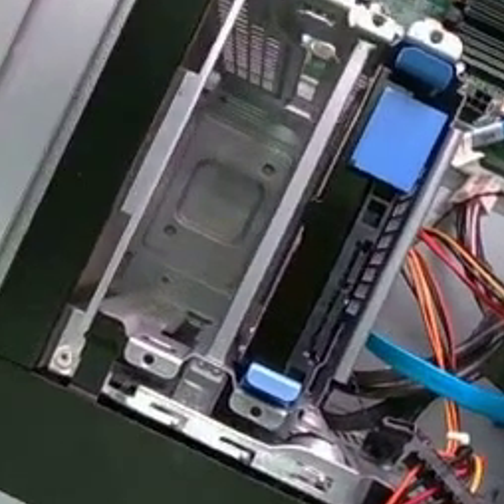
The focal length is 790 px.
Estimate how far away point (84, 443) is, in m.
0.226
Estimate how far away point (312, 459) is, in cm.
23.1
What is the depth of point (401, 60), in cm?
23.4
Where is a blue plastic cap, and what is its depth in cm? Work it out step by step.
Location: (270, 385)
Edge pixels: (244, 375), (299, 398)
Span in pixels = √((299 − 244)² + (398 − 375)²) = 60 px
True span ≈ 1.8 cm
Depth = focal length × true span ÷ span in pixels = 790 × 1.8 ÷ 60 = 23.7 cm
